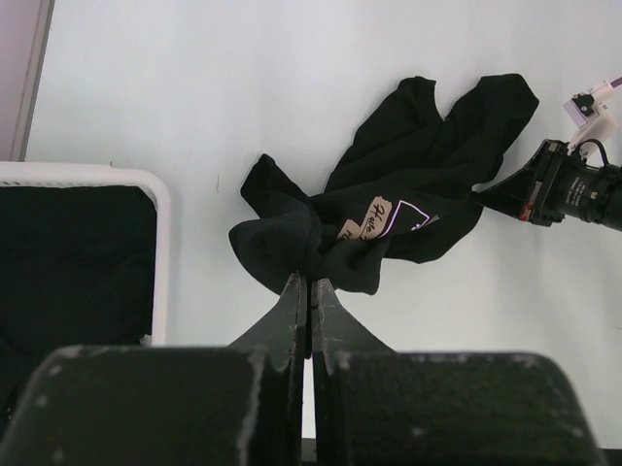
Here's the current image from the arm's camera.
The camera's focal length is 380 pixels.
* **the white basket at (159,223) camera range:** 400 millimetres
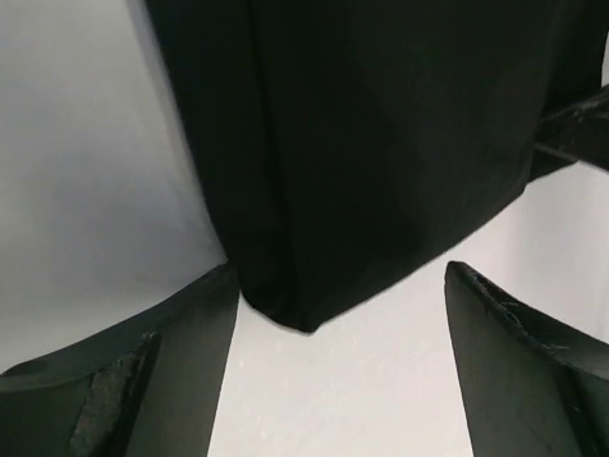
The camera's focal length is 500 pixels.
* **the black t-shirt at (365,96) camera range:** 140 millimetres
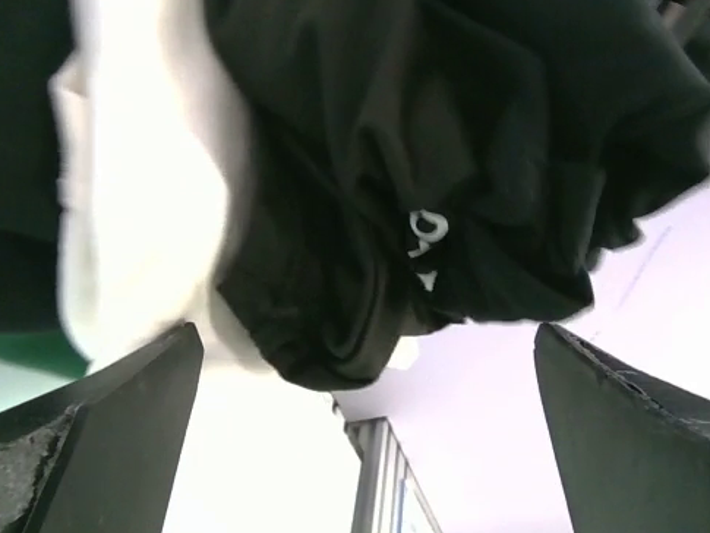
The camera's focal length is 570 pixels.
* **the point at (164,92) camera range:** 130 millimetres
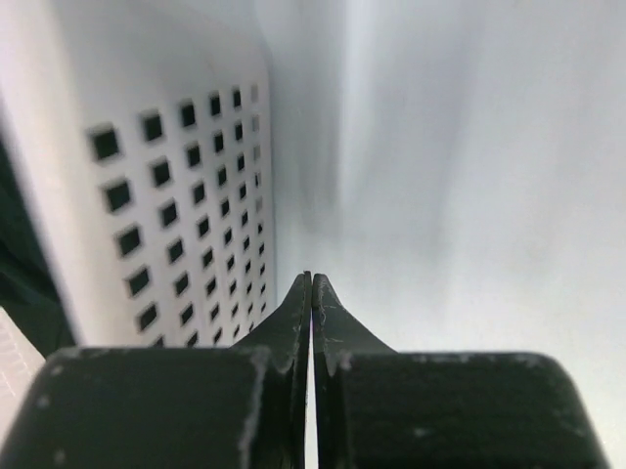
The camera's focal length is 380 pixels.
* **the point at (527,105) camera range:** 109 millimetres
